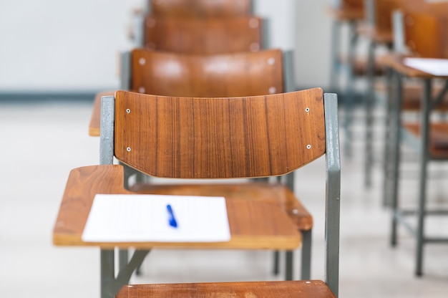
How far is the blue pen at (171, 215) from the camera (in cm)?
179.8
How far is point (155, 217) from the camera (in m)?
1.810
